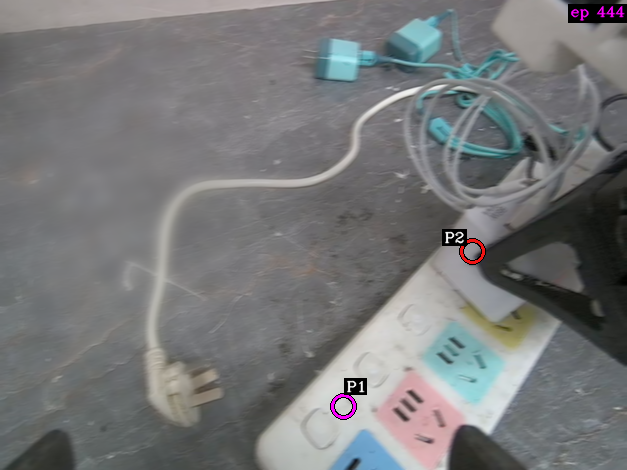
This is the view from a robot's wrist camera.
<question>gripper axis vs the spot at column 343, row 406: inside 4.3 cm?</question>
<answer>no</answer>
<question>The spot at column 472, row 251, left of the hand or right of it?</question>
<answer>Going by the photo, right.</answer>
